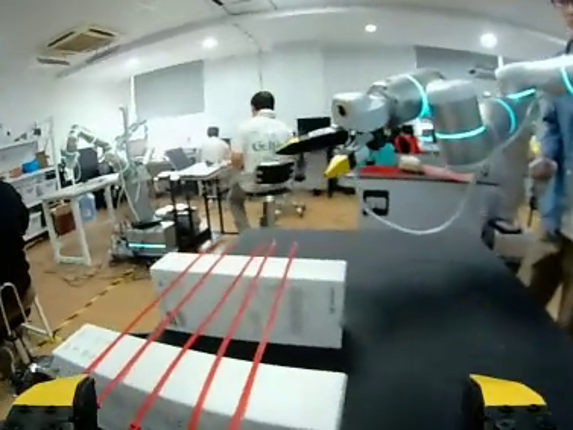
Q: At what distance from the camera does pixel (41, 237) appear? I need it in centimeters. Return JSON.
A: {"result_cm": 373.6}
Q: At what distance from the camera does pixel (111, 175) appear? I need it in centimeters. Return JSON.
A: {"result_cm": 309.2}
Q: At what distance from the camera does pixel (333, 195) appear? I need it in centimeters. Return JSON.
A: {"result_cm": 498.4}
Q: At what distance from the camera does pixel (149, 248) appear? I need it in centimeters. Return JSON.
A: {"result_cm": 263.2}
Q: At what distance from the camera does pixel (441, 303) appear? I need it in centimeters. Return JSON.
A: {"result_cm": 50.5}
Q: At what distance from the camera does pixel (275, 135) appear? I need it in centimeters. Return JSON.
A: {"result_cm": 233.0}
